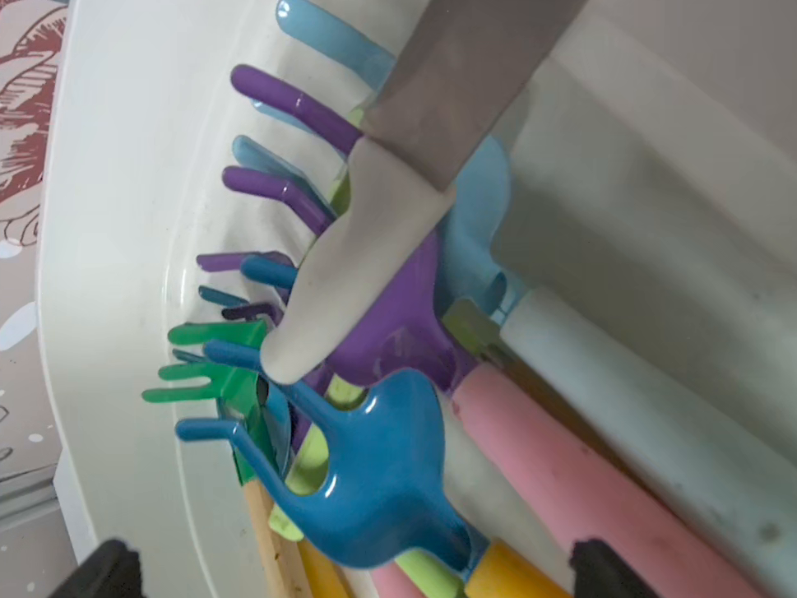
The forward offset of the blue rake at (x=376, y=472) from the gripper's fingertips along the approach axis is 55 mm.
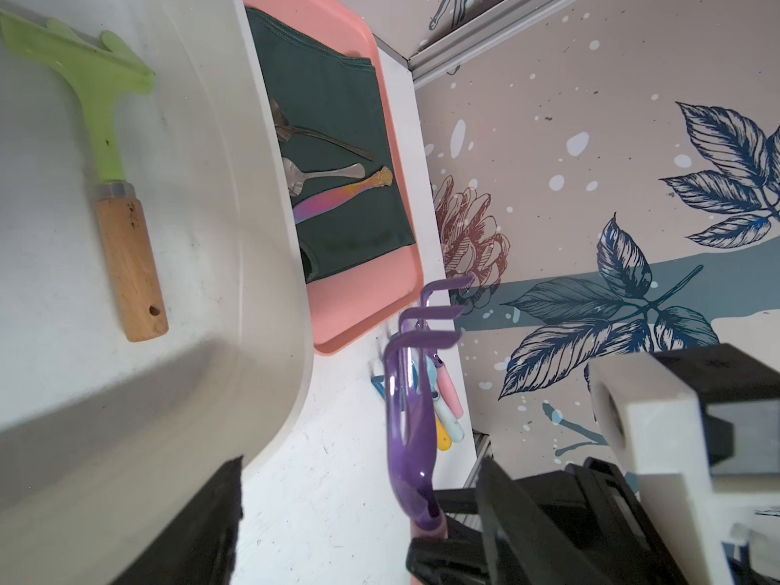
The forward offset of the light green rake at (x=119, y=203) from the gripper's fingertips along the approach axis is 125 mm.
